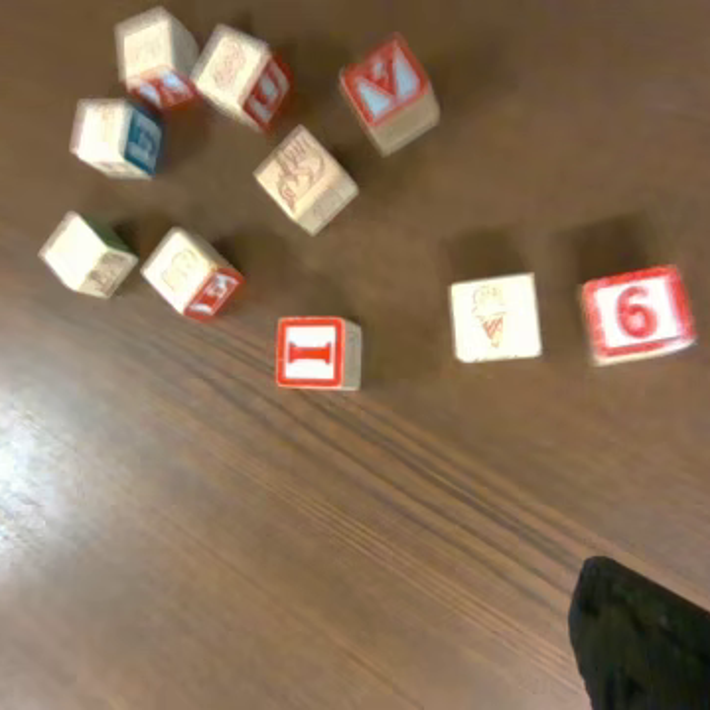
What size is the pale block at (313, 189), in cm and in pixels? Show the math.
Real size: about 4.0 cm
Endpoints: (275, 151), (336, 212)
Size in the image = sqrt((336 - 275)^2 + (212 - 151)^2) = 86 px
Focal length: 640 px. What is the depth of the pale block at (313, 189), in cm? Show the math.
Distance from the camera = focal length * real size / size in the image = 640 * 4.0 / 86 = 29.8 cm
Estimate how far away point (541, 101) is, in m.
0.276
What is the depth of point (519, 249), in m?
0.274
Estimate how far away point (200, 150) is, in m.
0.343
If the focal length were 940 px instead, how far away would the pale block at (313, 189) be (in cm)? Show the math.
Distance from the camera = focal length * real size / size in the image = 940 * 4.0 / 86 = 43.7 cm
